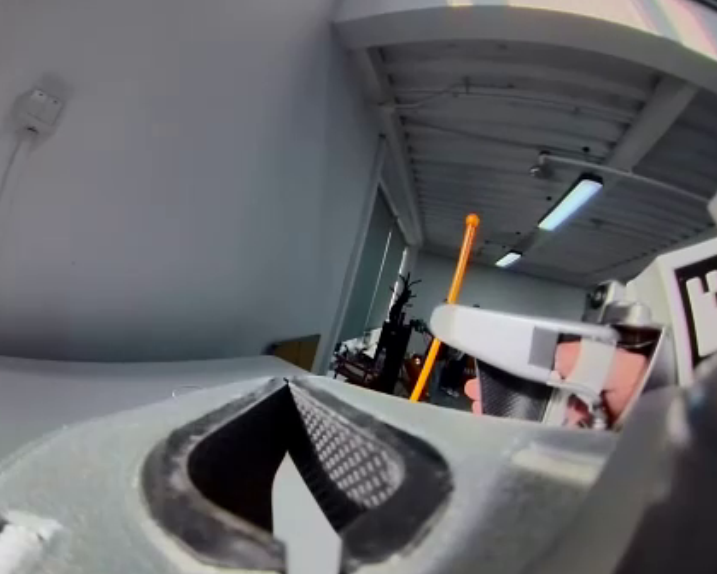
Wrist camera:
**From where this photo was taken, how far away is the point at column 451, row 224? Reply in plain English.**
Roughly 4.31 m from the viewpoint.

**Camera-to-point at column 169, row 383 range? Reply in plain English.**
Maybe 0.46 m.

**How much more distant than the point at column 91, row 65 is the point at column 306, row 94? Reply in plain English.**
That's about 0.72 m.

